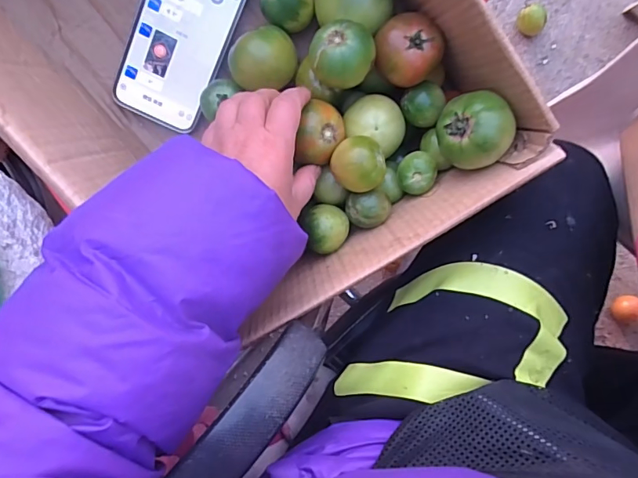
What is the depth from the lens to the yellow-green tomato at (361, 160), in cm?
35.6
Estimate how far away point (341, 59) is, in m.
0.330
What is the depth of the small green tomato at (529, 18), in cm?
82.7
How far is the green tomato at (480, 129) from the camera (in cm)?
34.1
